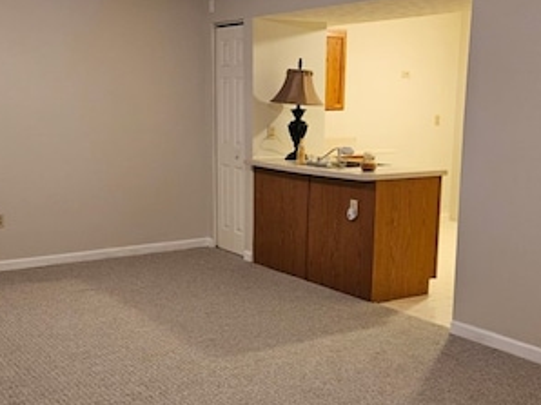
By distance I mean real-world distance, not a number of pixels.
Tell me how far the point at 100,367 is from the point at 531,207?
2318 mm

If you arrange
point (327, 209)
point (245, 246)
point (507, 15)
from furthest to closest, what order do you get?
1. point (245, 246)
2. point (327, 209)
3. point (507, 15)

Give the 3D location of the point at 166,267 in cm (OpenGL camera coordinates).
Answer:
(-82, -52, -572)

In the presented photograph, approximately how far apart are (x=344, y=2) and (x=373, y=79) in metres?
2.73

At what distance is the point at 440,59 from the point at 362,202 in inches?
148

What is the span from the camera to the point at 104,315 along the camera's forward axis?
4.47 meters

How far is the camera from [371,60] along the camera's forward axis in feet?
24.5

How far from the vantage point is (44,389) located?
3.32m

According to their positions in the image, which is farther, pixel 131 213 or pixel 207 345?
pixel 131 213

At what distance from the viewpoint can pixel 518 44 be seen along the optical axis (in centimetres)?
381

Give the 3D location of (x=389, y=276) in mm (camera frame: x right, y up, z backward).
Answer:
(785, -498, -4905)

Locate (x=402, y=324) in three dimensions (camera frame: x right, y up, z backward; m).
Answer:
(0.78, -0.73, -4.41)

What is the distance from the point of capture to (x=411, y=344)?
4048 millimetres

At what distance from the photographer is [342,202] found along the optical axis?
5.00 meters

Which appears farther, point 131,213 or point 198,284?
point 131,213

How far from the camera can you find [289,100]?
5579 mm

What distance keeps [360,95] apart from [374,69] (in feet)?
1.00

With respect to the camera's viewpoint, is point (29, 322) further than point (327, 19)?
No

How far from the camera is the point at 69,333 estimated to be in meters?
4.11

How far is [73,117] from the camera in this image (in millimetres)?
5780

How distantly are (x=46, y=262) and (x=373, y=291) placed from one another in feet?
8.70

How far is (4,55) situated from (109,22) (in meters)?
0.89

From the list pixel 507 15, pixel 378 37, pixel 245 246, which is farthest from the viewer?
pixel 378 37
